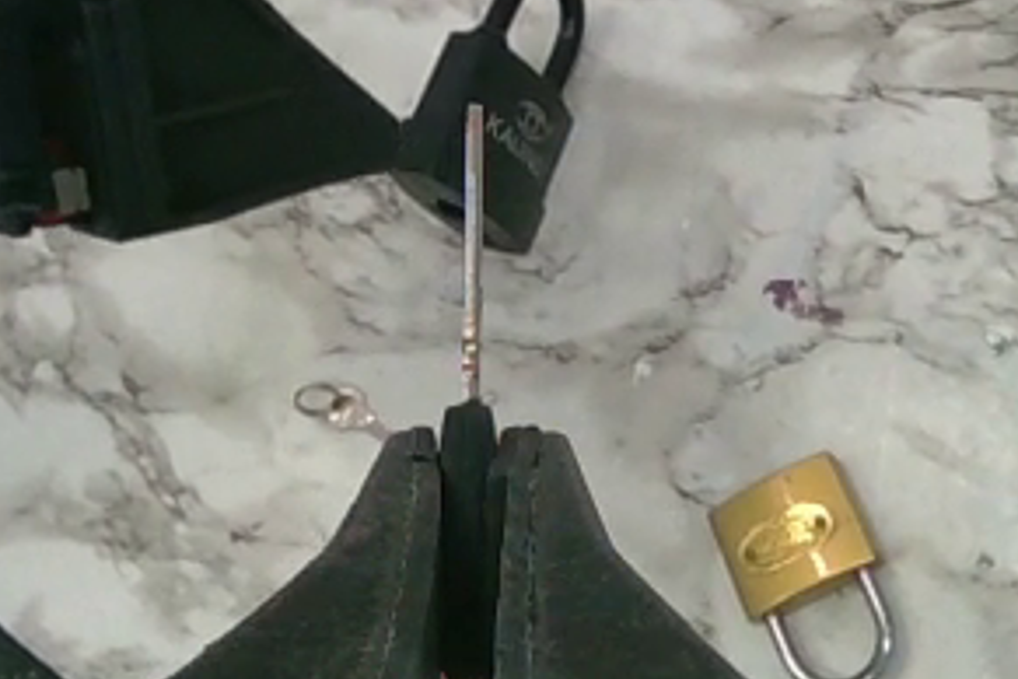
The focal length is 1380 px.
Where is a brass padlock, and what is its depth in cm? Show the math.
Location: (792, 533)
Edges: (745, 612), (877, 556)
Apparent size = √((877 − 745)² + (612 − 556)²) = 143 px
Real size ≈ 3.6 cm
Distance = focal length × real size ÷ apparent size = 1380 × 3.6 ÷ 143 = 34.7 cm
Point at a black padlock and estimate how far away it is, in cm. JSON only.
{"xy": [481, 71], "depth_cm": 40.0}
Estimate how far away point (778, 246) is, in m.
0.387
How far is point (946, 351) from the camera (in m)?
0.351
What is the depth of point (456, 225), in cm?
42.6
